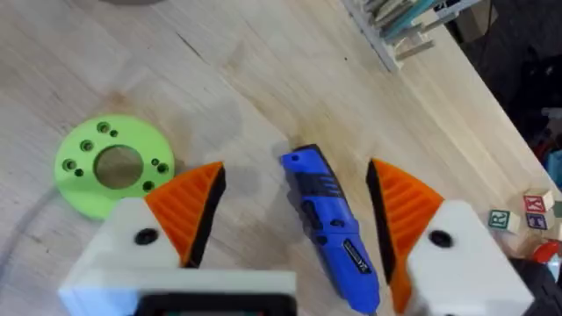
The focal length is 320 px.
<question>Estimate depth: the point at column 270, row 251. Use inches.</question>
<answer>13.6 inches</answer>
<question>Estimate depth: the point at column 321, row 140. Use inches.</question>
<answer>15.2 inches</answer>
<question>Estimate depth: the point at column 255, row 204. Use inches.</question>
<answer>13.4 inches</answer>
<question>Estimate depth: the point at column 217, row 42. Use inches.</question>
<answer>13.1 inches</answer>
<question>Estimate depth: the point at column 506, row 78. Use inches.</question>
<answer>82.2 inches</answer>
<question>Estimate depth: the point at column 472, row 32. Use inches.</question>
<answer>72.5 inches</answer>
